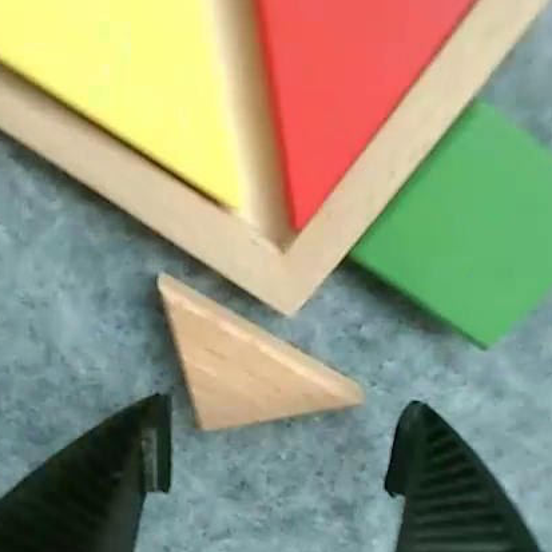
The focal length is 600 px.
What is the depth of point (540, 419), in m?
0.13
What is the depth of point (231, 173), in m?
0.11
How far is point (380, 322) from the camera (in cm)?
12.6
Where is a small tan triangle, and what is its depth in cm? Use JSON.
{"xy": [246, 376], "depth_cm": 12.0}
